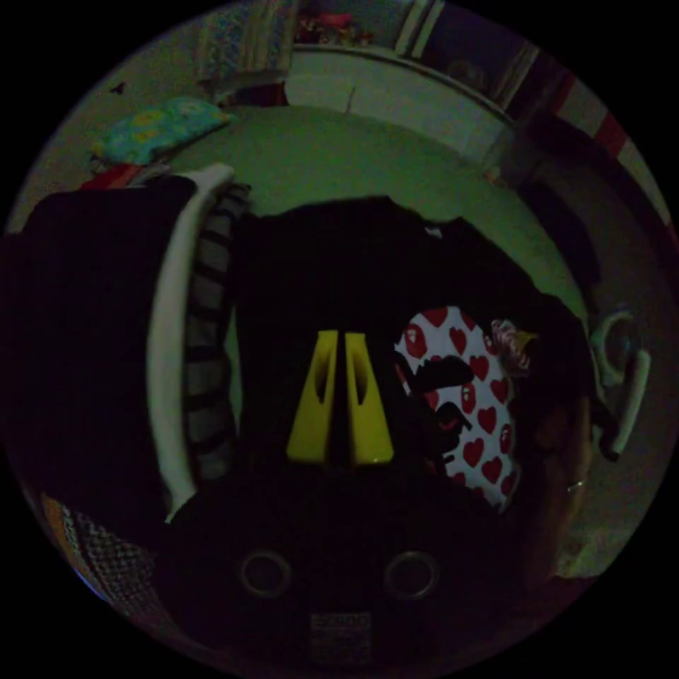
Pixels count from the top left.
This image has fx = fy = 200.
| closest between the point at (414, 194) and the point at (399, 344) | The point at (399, 344). |
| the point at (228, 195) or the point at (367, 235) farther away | The point at (367, 235). |
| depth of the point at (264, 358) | 29.7 centimetres. |
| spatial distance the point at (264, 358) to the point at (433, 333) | 32.0 centimetres. |
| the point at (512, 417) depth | 35.8 centimetres. |
